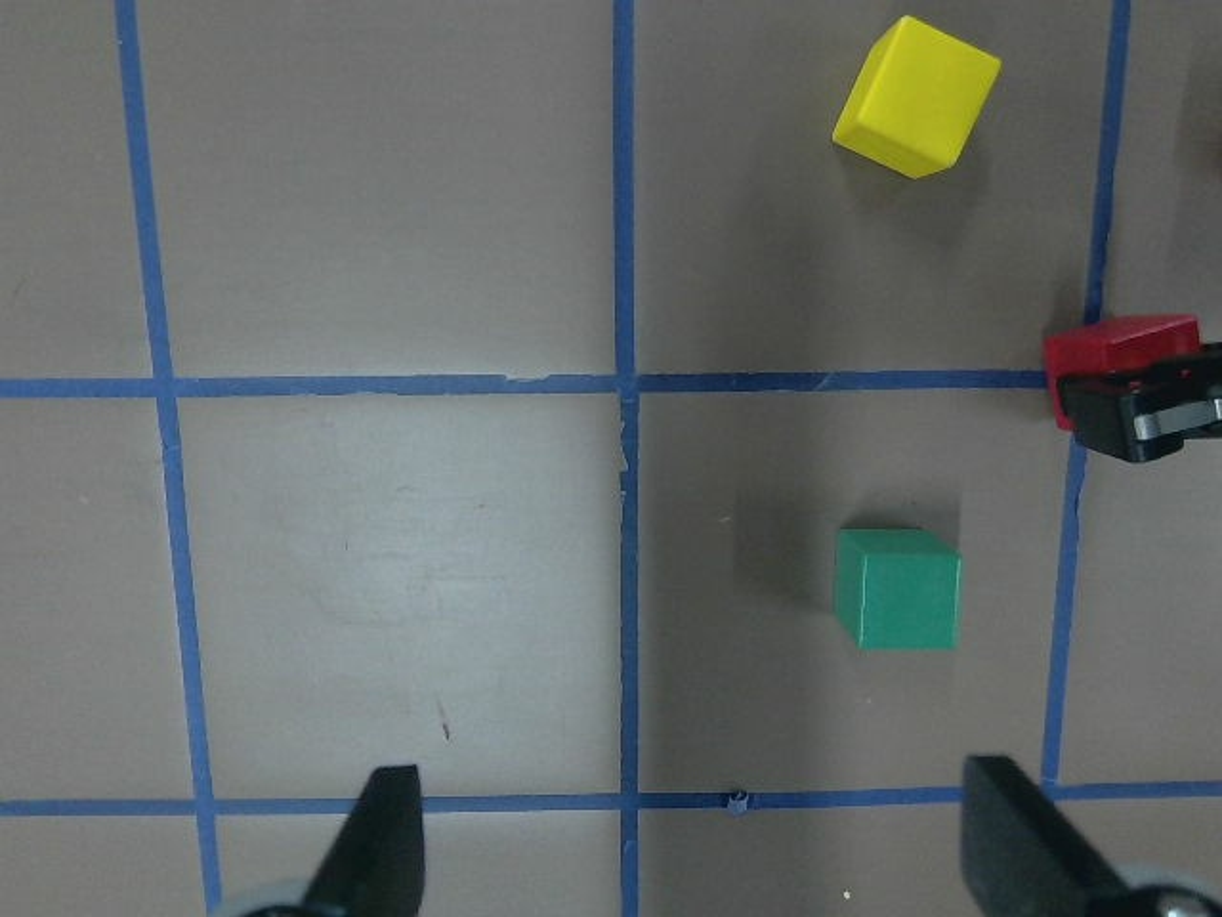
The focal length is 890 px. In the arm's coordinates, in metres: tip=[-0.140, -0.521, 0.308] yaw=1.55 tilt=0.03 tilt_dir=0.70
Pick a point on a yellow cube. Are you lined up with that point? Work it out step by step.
Yellow cube: at (923, 85)
Where the gripper would land: (630, 489)
Gap right in the image: about 0.129 m
Gap up in the image: about 0.187 m
Image right, in the arm's axes = (cos(yaw), sin(yaw)) = (cos(1.55), sin(1.55)) = (0.021, 1.000)
Image up, in the arm's axes = (-sin(yaw), cos(yaw)) = (-1.000, 0.021)
Move = gap right * image right + gap up * image up = 0.129 * (0.021, 1.000) + 0.187 * (-1.000, 0.021) = (-0.184, 0.133) m
Goal = tip + move = (-0.140, -0.521) + (-0.184, 0.133) = (-0.324, -0.388) m
Distance to move = sqrt((-0.184)^2 + 0.133^2) = 0.227 m
Lined up (within 0.02 m)? 0.227 >= 0.02, so no
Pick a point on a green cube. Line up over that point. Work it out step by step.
Green cube: at (898, 574)
Where the gripper would land: (630, 489)
Gap right in the image: about 0.128 m
Gap up in the image: about -0.036 m
Image right, in the arm's axes = (cos(yaw), sin(yaw)) = (cos(1.55), sin(1.55)) = (0.021, 1.000)
Image up, in the arm's axes = (-sin(yaw), cos(yaw)) = (-1.000, 0.021)
Move = gap right * image right + gap up * image up = 0.128 * (0.021, 1.000) + (-0.036) * (-1.000, 0.021) = (0.039, 0.127) m
Goal = tip + move = (-0.140, -0.521) + (0.039, 0.127) = (-0.101, -0.394) m
Distance to move = sqrt(0.039^2 + 0.127^2) = 0.133 m
Already lined up (within 0.02 m)? 0.133 >= 0.02, so no
